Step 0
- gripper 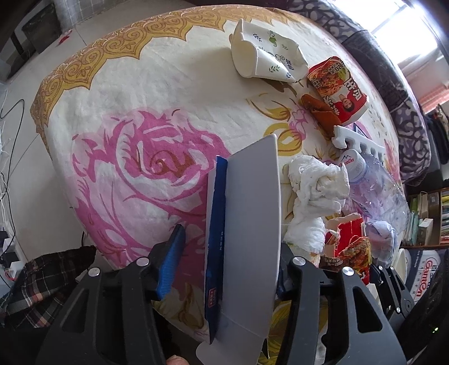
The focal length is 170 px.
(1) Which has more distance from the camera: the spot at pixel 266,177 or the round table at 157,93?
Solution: The round table at 157,93.
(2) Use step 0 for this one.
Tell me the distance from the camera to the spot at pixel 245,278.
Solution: ~0.085 m.
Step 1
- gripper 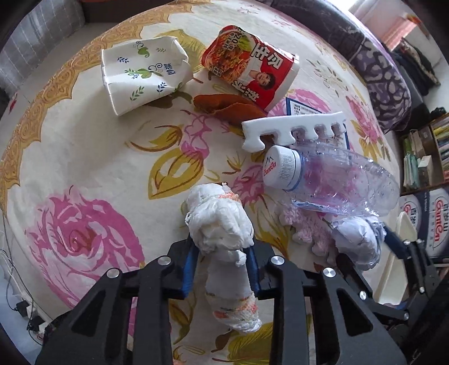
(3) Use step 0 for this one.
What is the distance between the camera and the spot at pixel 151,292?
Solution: ~0.063 m.
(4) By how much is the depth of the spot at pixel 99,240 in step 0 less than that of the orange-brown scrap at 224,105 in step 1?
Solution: 0.030 m.
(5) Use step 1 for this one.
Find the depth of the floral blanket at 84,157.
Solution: ~0.119 m.
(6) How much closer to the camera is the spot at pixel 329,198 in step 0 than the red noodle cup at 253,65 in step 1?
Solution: 0.020 m.
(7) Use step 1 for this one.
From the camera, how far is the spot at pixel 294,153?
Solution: ~0.114 m.
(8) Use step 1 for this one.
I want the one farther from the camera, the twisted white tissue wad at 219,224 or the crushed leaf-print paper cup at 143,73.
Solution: The crushed leaf-print paper cup.
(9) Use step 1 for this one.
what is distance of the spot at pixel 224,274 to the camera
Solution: ~0.103 m.
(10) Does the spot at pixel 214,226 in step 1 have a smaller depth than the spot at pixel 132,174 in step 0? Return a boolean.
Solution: True
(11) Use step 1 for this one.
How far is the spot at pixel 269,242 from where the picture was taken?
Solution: ~0.138 m.
